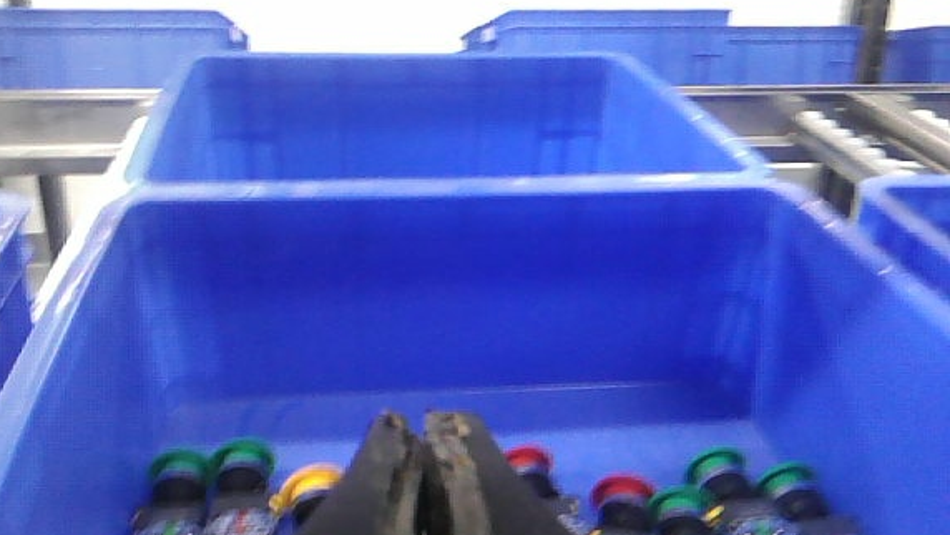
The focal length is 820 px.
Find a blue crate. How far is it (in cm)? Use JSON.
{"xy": [630, 324], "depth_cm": 55.9}
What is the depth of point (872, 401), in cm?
44.0
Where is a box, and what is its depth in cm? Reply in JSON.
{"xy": [269, 120], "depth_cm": 77.2}
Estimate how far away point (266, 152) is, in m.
0.785
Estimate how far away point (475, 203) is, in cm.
49.6
